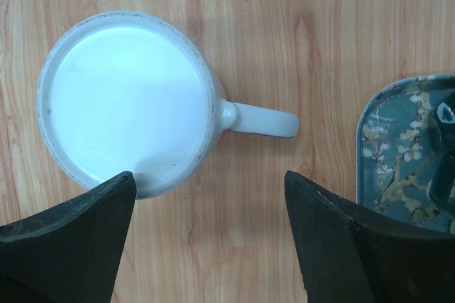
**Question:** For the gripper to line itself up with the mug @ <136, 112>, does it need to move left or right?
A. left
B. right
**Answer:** A

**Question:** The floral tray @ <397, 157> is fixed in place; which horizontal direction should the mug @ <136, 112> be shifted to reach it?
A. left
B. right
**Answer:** B

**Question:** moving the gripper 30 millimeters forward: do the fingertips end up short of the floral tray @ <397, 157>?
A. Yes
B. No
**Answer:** A

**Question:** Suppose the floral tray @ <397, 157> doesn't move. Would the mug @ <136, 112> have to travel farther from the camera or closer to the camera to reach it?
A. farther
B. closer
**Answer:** A

